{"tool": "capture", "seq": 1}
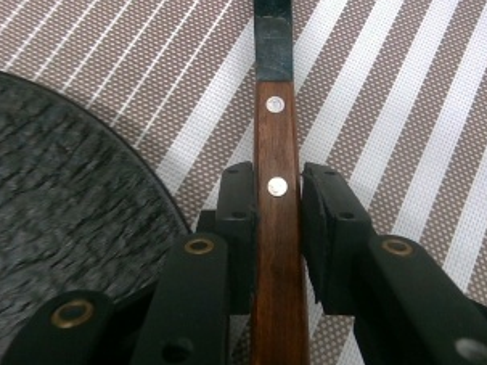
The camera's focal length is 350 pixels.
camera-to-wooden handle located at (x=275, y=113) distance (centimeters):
10.8
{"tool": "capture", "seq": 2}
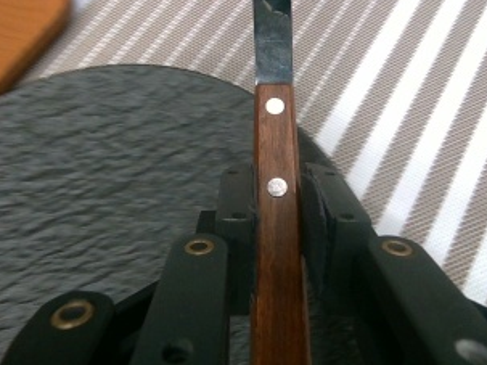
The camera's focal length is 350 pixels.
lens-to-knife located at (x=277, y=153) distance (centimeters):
10.1
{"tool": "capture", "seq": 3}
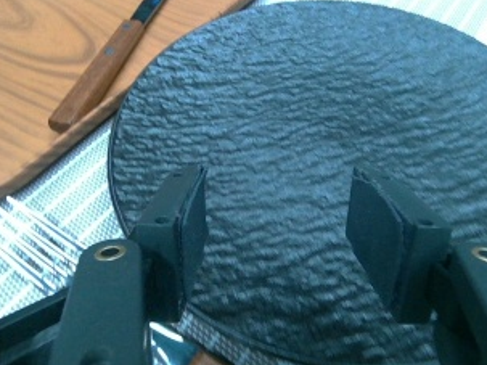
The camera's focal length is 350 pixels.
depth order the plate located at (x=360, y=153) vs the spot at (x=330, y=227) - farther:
plate located at (x=360, y=153)
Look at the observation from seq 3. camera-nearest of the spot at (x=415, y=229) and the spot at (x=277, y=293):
spot at (x=415, y=229)
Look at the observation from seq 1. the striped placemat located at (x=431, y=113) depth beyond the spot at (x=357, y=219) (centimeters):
7.0
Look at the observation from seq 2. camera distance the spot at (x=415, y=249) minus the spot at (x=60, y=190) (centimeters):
-8.4
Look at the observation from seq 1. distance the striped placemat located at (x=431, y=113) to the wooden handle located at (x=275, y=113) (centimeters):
7.9
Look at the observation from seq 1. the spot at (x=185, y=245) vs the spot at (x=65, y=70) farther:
spot at (x=65, y=70)
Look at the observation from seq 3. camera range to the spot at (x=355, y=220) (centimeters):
9.8
